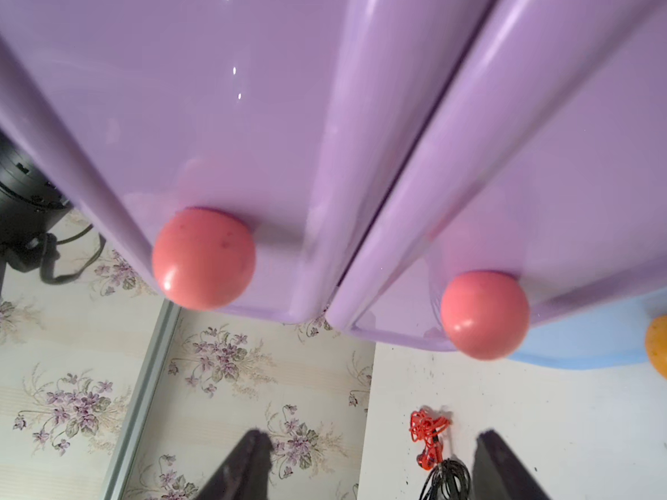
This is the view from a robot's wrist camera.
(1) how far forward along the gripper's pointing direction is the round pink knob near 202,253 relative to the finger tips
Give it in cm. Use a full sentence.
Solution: Ignoring sideways offset, the round pink knob near 202,253 is ahead of the fingertips along the gripper's pointing direction by 1.2 cm.
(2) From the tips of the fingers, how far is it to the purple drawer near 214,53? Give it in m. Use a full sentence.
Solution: The distance separating the purple drawer near 214,53 from the fingertips is 0.088 m.
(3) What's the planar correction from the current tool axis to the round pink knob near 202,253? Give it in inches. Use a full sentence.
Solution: To center the round pink knob near 202,253 on the tool axis, the gripper moves 1.4 in left and 1.8 in up.
